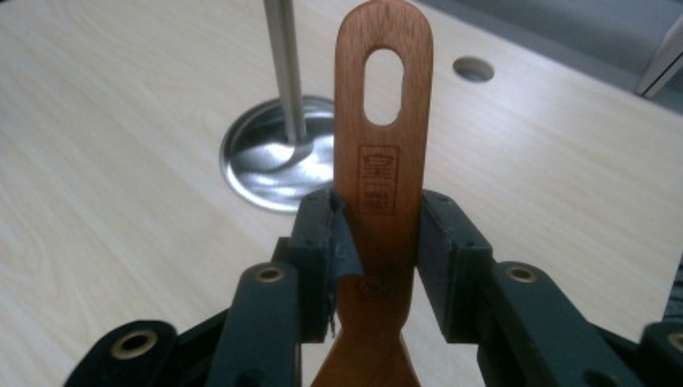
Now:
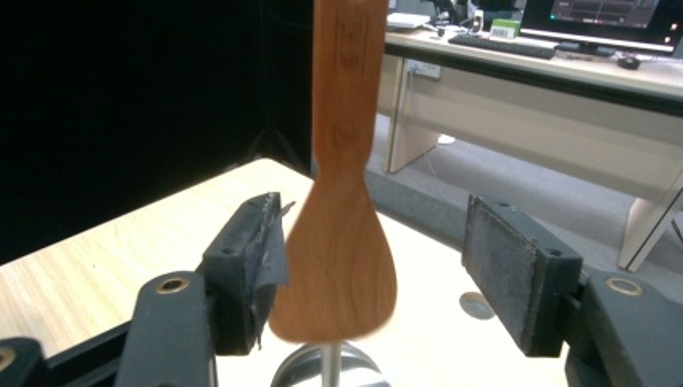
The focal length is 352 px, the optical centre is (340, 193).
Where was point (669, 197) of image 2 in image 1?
out of view
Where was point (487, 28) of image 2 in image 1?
out of view
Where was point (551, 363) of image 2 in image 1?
[547, 119]
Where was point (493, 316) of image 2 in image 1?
[490, 79]
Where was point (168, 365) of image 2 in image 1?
on the gripper
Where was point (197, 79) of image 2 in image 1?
out of view
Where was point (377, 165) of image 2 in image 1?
out of view
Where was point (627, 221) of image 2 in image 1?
[661, 43]
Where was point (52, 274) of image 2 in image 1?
out of view
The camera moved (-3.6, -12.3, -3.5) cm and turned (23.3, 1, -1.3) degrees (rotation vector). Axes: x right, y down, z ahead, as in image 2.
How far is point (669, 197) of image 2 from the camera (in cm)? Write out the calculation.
Match in image 1: out of view, so can't triangulate
Depth by eye ≈ 146.2 cm
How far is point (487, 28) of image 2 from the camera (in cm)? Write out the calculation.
Match in image 1: out of view, so can't triangulate
Depth by eye ≈ 231.8 cm
